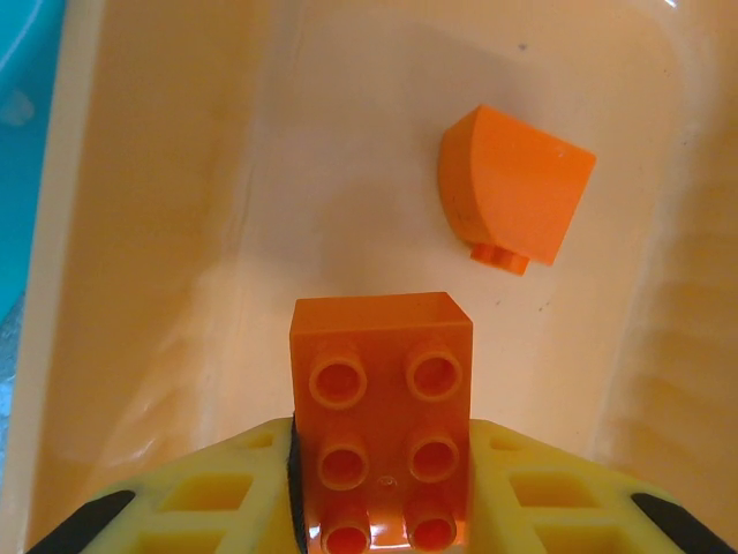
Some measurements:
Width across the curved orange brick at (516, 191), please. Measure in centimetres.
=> About 4.0 centimetres
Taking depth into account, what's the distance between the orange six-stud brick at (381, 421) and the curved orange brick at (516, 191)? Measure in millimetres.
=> About 63 millimetres
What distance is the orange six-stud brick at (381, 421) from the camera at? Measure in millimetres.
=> About 80 millimetres
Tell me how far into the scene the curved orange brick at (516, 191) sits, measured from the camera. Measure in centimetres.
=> About 10.8 centimetres
